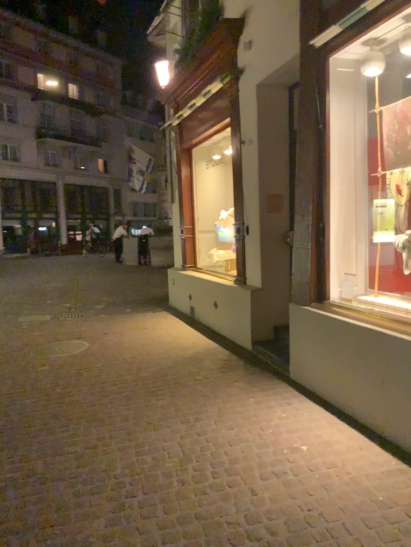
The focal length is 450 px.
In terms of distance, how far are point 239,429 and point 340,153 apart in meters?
2.34

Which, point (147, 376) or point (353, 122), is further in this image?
point (147, 376)

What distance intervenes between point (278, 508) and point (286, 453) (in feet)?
1.76

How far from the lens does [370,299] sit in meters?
3.57

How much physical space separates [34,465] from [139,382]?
1.45 meters

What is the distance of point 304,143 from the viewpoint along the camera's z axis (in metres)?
3.86

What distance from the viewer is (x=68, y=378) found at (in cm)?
448

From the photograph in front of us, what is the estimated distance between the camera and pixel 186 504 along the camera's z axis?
2402mm

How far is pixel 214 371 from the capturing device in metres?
4.45

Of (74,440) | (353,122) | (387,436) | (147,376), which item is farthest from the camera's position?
(147,376)

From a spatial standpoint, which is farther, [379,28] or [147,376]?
[147,376]

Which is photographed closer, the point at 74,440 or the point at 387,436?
the point at 387,436

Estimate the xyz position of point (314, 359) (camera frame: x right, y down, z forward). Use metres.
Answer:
(0.92, 0.77, 3.78)

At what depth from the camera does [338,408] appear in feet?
11.3

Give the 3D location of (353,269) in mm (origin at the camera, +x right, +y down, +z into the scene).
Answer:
(1236, 15, 3762)

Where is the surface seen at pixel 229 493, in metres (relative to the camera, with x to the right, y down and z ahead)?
(0.13, 1.23, 2.46)

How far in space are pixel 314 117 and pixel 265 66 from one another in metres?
1.16

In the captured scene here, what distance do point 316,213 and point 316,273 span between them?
515 mm

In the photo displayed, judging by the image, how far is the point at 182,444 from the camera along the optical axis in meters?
3.03

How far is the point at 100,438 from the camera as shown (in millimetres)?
3201

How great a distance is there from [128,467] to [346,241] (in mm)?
2433

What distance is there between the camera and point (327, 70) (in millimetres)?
3688

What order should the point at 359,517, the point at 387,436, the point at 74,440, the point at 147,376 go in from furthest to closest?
the point at 147,376
the point at 74,440
the point at 387,436
the point at 359,517
